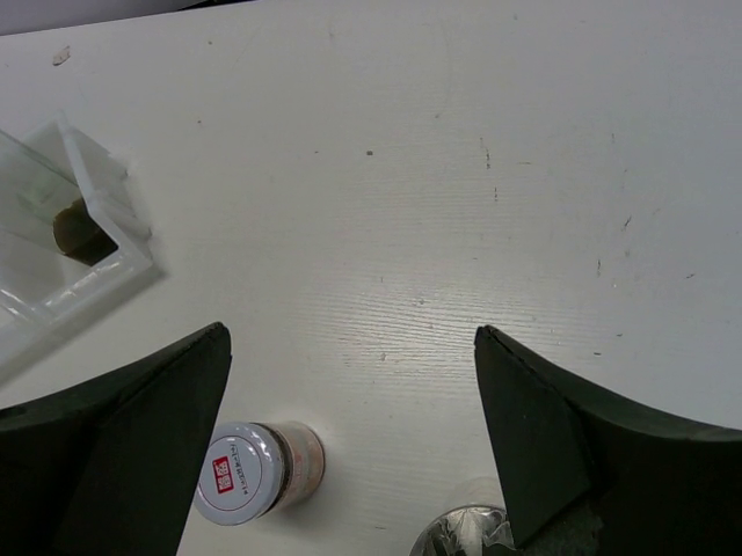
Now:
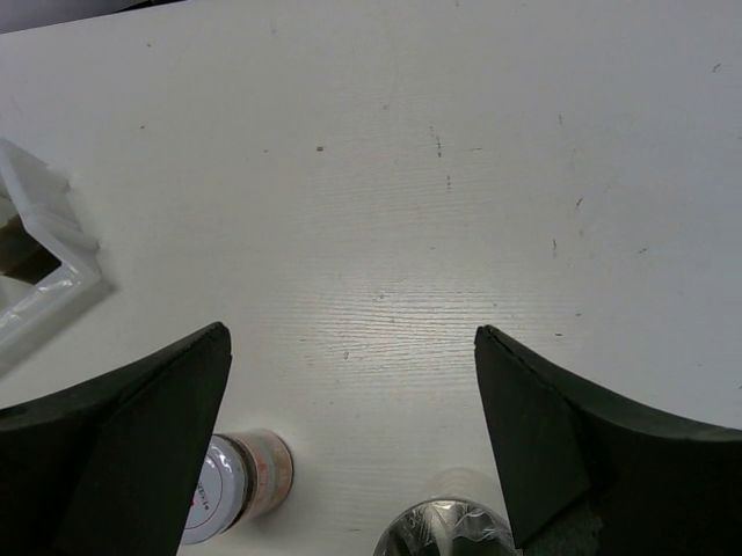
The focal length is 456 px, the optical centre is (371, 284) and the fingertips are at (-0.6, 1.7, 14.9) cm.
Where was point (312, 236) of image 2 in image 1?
[357, 239]
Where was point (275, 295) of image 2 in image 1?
[317, 294]
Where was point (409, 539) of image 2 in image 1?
[447, 541]
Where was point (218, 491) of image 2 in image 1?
[258, 477]
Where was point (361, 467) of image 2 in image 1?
[390, 467]
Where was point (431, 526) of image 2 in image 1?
[470, 531]
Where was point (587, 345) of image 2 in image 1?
[625, 366]
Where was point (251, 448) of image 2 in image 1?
[288, 439]
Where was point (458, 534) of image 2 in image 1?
[495, 541]
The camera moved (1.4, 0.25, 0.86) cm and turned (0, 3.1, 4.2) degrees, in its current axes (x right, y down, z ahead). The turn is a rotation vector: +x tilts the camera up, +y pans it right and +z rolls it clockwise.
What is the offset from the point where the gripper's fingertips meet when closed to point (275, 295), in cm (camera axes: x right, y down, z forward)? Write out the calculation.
Same point in image 1: (317, 294)
Lens distortion: small
Without the rotation = (317, 294) rotated by (0, -3.1, -4.2) degrees = (293, 299)
Disparity in x = 293 - 275 = 18 px
Pixels from centre = 293 - 371 = -78 px
Depth = (focal length * move right - pixels from centre * move ahead) / disparity = (456 * 1.4 - (-78) * 0.86) / 18 = (638.4 - (-67.08)) / 18 = 705.48 / 18 = 39.2 cm
Right of the camera = (x - centre x) * depth / focal length = (275 - 371) * 39.2 / 456 = -8.3 cm
Down from the camera = (y - centre y) * depth / focal length = (295 - 284) * 39.2 / 456 = 0.9 cm
Offset = (right, down, depth) - fingertips = (-8.3, 0.9, 39.2) - (-0.6, 1.7, 14.9) = (-7.7, -0.8, 24.3) cm
Between the fingers? no
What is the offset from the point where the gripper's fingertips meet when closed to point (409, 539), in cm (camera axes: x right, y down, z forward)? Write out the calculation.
Same point in image 1: (447, 541)
Lens distortion: small
Without the rotation = (447, 541) rotated by (0, -3.1, -4.2) degrees = (440, 533)
Disparity in x = 440 - 409 = 31 px
Pixels from centre = 440 - 371 = 69 px
Depth = (focal length * move right - pixels from centre * move ahead) / disparity = (456 * 1.4 - 69 * 0.86) / 31 = (638.4 - 59.34) / 31 = 579.06 / 31 = 18.7 cm
Right of the camera = (x - centre x) * depth / focal length = (409 - 371) * 18.7 / 456 = 1.6 cm
Down from the camera = (y - centre y) * depth / focal length = (539 - 284) * 18.7 / 456 = 10.5 cm
Offset = (right, down, depth) - fingertips = (1.6, 10.5, 18.7) - (-0.6, 1.7, 14.9) = (2.2, 8.8, 3.8) cm
Between the fingers? no
